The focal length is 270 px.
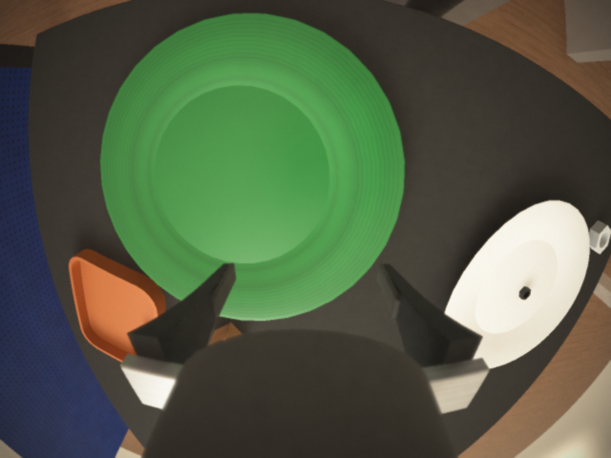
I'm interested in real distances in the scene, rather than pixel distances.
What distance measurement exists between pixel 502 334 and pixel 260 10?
0.390 metres

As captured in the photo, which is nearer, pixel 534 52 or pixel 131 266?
pixel 131 266

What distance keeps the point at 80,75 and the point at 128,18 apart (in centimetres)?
6.9

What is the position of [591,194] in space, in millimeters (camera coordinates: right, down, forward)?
(315, -38, 180)

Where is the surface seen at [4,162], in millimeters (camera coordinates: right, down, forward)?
(-555, -122, 269)

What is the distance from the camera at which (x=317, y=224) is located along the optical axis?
0.200m

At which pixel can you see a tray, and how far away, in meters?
[112,301], 0.244 meters

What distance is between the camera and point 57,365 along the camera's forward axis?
0.422m

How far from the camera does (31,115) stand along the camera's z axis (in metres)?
0.169

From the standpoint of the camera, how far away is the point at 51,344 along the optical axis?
412 millimetres

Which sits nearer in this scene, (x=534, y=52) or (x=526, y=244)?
(x=526, y=244)

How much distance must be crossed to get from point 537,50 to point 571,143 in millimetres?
1275

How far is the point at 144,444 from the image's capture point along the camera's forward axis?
0.424 metres

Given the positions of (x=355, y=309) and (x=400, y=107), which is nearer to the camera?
(x=400, y=107)

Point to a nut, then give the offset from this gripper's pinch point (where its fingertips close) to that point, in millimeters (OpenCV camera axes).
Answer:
(524, 293), offset (226, 45, 78)

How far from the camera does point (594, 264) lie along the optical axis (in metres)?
0.211

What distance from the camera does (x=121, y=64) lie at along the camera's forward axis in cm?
15.9

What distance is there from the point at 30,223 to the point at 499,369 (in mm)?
869

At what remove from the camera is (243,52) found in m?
0.150

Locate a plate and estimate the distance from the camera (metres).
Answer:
[253,164], 0.186 metres
